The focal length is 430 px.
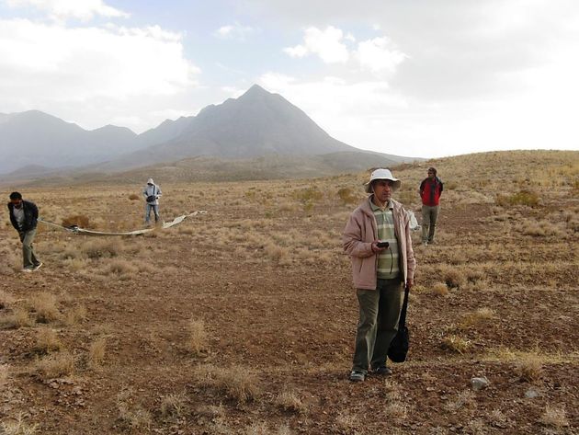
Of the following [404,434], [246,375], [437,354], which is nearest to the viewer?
[404,434]

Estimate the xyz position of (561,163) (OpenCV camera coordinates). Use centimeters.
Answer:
(2270, -452, 3544)

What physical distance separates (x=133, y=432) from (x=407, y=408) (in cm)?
256

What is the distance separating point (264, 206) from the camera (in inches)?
963

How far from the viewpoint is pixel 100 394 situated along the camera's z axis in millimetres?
4578

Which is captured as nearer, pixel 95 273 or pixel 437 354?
pixel 437 354

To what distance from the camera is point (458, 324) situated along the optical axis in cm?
664

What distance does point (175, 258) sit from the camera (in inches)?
459

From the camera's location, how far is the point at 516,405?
395 cm

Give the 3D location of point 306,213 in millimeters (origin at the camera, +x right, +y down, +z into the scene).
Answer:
(815, -176, 20406)

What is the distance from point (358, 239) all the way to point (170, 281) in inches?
240

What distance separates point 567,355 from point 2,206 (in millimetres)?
33783

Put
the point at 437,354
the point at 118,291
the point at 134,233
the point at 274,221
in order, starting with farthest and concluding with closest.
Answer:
the point at 274,221 → the point at 134,233 → the point at 118,291 → the point at 437,354

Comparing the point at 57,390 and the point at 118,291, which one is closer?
the point at 57,390

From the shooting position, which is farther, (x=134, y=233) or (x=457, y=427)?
(x=134, y=233)

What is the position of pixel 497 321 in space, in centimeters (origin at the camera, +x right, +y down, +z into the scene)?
(327, 163, 668)

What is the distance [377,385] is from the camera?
4480mm

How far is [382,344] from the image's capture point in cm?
478

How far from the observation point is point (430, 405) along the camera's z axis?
161 inches

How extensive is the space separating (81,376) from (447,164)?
43.8 m

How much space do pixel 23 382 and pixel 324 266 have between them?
6.88 meters

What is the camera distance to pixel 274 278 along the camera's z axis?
31.6 ft

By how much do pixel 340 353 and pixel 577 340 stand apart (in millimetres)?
3334
